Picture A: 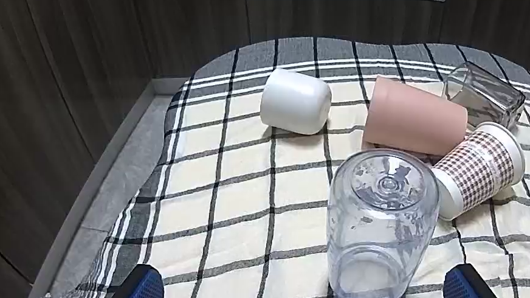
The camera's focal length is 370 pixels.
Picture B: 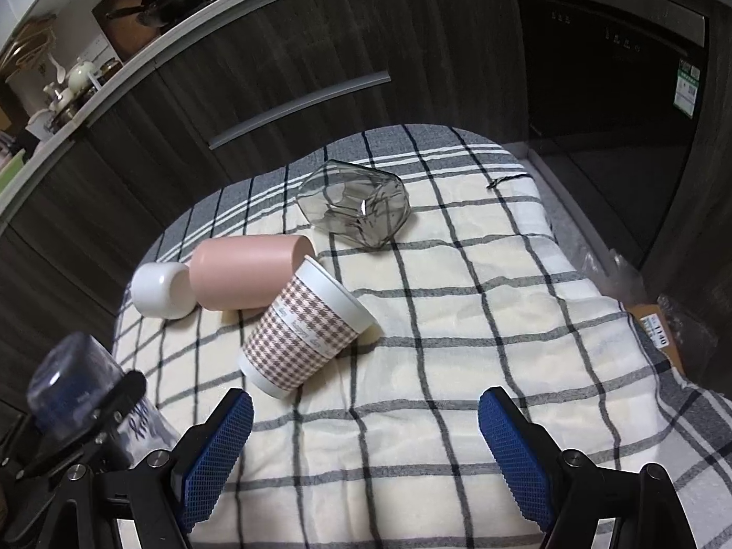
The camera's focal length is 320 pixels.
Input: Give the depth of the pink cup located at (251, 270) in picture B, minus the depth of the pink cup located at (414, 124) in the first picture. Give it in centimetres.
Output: -11.1
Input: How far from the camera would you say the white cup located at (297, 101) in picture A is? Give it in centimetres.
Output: 39.3
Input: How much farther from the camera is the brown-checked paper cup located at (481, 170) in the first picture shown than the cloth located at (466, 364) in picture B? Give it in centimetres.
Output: 9.6
